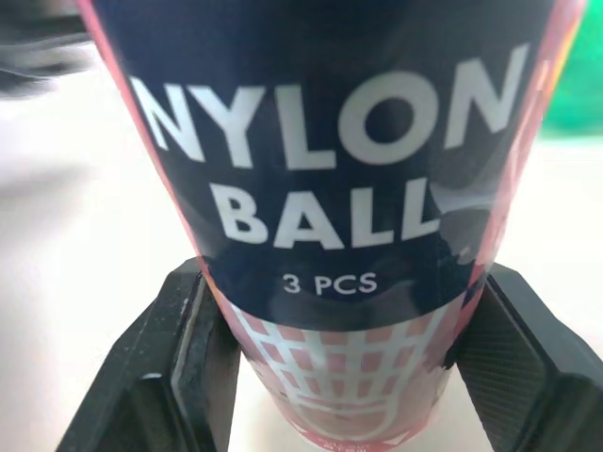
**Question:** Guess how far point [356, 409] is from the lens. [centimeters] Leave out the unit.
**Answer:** 6.8

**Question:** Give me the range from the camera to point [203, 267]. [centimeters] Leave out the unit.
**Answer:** 6.0

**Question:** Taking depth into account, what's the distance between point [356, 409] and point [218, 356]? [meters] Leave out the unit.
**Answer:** 0.027

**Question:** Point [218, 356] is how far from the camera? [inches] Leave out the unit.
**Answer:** 2.5

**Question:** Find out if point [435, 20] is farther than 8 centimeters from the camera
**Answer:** nope

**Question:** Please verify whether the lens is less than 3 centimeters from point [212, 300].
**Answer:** nope

